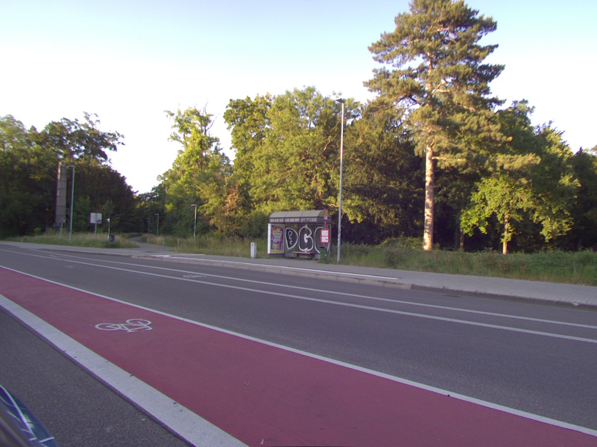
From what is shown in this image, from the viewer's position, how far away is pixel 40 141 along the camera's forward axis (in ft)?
195

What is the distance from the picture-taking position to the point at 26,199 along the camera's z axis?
54921 mm

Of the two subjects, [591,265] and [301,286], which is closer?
[301,286]

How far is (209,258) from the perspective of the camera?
23806 millimetres

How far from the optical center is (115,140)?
69.6 m

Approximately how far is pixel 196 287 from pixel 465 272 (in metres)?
10.9

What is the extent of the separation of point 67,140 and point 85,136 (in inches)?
119

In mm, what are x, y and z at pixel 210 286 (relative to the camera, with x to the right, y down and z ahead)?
(-2629, 1834, 11275)

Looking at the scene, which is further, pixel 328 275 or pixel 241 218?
pixel 241 218

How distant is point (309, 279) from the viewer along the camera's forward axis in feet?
46.4

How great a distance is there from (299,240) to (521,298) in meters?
15.3

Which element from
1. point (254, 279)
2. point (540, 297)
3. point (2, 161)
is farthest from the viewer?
point (2, 161)

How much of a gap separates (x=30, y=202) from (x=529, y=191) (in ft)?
213

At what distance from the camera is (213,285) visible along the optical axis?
1156 centimetres

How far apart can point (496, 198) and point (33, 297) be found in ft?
125

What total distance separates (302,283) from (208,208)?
101ft

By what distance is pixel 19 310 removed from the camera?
719cm

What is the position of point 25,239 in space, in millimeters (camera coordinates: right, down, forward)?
(-36036, 2091, 50603)

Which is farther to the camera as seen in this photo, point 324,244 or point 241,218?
point 241,218

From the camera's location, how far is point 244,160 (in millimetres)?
50747

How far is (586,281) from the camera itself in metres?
12.7

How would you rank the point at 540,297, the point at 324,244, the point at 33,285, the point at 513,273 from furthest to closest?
the point at 324,244
the point at 513,273
the point at 33,285
the point at 540,297

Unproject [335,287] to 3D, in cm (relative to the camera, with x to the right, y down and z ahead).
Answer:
(122, 201, 1206)
